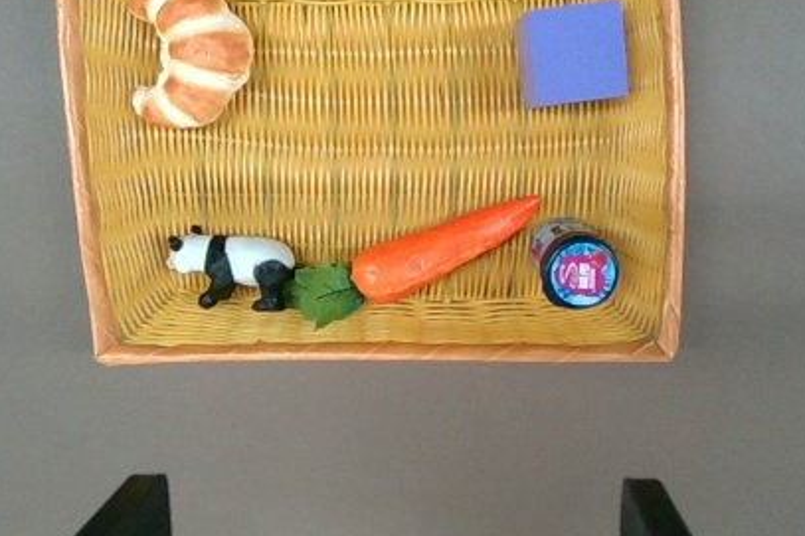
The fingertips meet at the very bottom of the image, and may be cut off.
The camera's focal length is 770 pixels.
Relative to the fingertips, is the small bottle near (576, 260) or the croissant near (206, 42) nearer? The small bottle.
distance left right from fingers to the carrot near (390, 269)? Left by 1.1 inches.
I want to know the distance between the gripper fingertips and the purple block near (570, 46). 14.8 inches.
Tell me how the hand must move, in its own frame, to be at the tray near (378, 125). Left by 1.5 inches, up by 4.2 inches, forward by 15.7 inches.
